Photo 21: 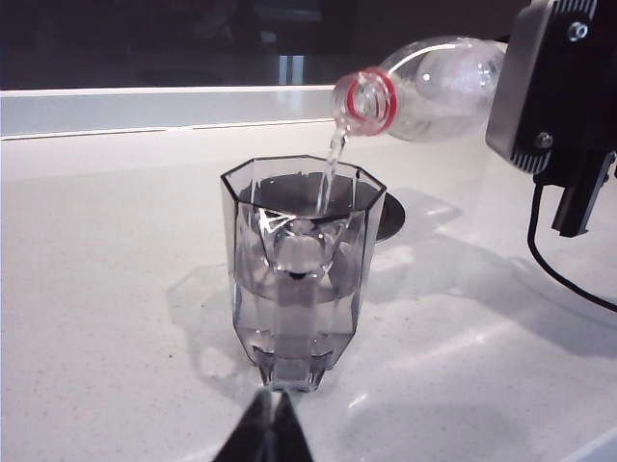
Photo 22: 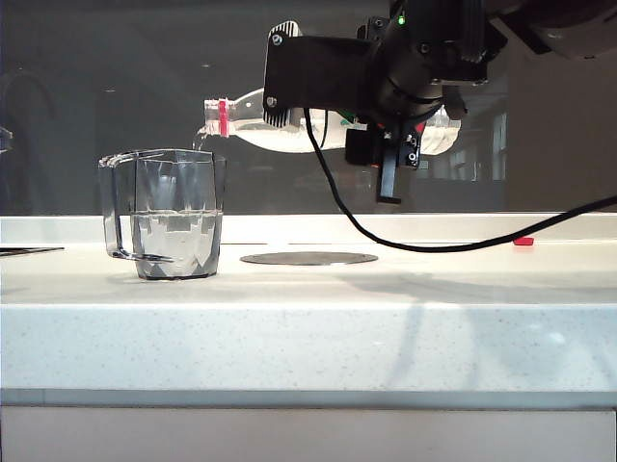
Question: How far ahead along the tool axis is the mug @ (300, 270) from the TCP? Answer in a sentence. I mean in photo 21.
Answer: Counting only the direction the gripper points, the mug @ (300, 270) is ahead of the jaw tips by 9.0 cm.

